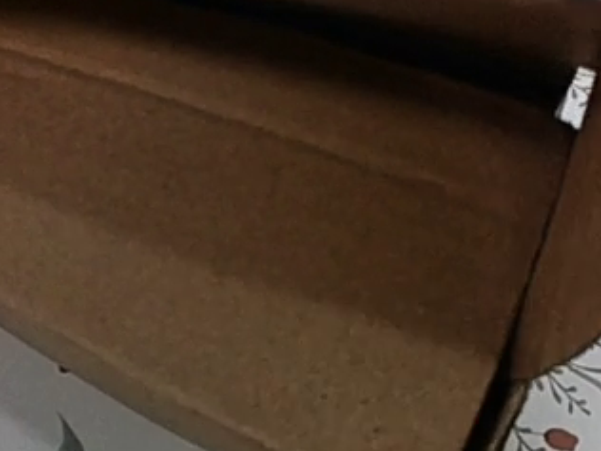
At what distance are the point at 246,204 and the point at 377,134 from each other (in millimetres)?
20

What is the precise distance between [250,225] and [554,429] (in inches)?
3.89

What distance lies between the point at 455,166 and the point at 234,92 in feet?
0.11

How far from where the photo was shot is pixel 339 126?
0.09m

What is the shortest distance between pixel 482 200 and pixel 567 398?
3.39 inches

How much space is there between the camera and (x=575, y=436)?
0.456 feet

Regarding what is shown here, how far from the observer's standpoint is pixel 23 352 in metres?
0.17

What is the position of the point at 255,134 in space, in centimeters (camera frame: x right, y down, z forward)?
(-0.6, -1.3, 8.9)

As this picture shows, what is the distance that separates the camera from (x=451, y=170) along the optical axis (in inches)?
3.31

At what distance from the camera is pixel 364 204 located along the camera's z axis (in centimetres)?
8.5

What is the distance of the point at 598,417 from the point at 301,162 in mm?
104

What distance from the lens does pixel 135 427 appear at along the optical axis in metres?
0.15

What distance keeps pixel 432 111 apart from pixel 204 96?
0.107 ft

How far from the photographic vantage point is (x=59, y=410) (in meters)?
0.16

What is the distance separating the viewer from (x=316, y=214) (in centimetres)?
8.5

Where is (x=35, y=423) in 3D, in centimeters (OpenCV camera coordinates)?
(-7.1, 5.3, 15.8)

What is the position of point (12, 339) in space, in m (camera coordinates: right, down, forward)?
(-0.082, 0.032, 0.171)

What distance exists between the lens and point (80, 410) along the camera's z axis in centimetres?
15.9
